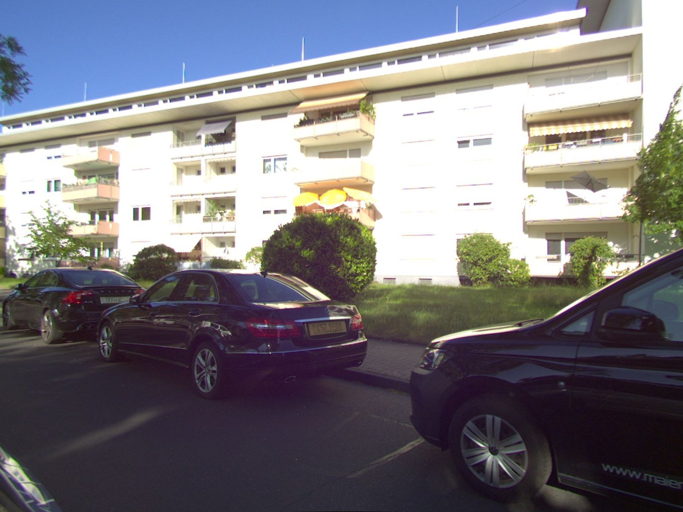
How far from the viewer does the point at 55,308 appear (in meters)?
7.95

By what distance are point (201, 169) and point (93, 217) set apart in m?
12.2

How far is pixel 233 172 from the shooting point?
105 feet

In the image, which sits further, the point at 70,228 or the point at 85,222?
the point at 85,222

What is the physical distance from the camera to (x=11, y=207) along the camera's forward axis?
3884 centimetres

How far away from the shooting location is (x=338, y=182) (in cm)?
2607

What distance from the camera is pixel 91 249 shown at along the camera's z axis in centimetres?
3000

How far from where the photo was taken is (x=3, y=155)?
132 ft

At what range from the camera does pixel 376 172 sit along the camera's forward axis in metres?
26.2

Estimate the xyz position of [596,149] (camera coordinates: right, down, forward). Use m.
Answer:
(12.41, -5.01, 20.48)

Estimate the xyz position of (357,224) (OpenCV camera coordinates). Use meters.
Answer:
(0.49, -0.96, 13.06)

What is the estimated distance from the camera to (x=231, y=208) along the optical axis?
32.0 m

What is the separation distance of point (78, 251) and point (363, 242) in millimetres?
26231

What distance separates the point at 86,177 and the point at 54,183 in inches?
141

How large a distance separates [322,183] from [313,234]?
14940mm

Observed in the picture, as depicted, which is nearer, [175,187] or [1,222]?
[175,187]

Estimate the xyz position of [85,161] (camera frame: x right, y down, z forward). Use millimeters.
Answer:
(-19889, -7163, 33351)

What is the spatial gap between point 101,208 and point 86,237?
2.61m

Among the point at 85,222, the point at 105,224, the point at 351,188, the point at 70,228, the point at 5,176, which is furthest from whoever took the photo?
the point at 5,176

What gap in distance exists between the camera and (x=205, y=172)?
102 feet

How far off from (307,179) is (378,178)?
441 centimetres

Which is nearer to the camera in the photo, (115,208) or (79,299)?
(79,299)

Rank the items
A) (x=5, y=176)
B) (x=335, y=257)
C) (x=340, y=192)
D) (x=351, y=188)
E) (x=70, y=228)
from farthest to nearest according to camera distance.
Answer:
1. (x=5, y=176)
2. (x=70, y=228)
3. (x=351, y=188)
4. (x=340, y=192)
5. (x=335, y=257)
